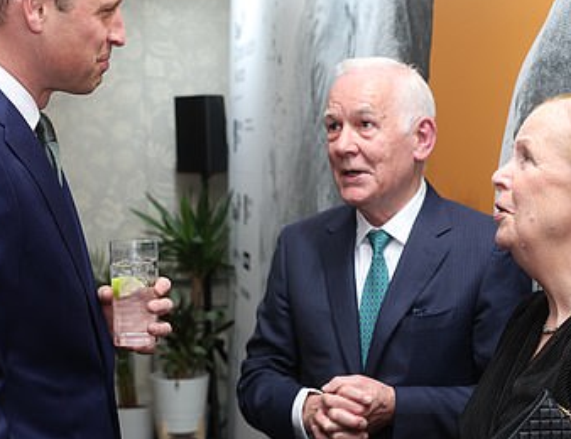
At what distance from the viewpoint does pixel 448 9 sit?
106 inches

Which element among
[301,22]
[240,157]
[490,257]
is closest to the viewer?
[490,257]

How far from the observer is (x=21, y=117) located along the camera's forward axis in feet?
5.75

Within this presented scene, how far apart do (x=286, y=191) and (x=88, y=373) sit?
285cm

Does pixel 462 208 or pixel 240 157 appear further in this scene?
pixel 240 157

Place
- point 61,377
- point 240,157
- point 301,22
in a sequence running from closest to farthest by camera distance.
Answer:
1. point 61,377
2. point 301,22
3. point 240,157

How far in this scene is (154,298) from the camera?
1975 mm

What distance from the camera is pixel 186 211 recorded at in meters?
6.11

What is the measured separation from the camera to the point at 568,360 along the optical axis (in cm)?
136

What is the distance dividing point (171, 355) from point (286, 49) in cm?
205

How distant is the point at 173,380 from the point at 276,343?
3600 mm

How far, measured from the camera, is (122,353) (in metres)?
5.86

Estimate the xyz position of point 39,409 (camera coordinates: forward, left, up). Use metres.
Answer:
(1.69, 0.40, -0.31)

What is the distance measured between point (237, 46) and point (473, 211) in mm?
4162

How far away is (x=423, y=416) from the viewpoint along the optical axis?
78.4 inches

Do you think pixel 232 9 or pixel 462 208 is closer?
pixel 462 208

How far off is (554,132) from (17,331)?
0.91 metres

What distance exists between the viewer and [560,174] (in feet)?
5.02

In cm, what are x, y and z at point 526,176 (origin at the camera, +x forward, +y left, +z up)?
(157, -38, 7)

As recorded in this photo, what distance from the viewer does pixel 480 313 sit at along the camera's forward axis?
82.2 inches

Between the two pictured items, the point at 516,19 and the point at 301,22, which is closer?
the point at 516,19

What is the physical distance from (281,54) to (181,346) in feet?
6.35

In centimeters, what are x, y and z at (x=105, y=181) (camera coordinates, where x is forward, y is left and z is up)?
(672, 116, 24)
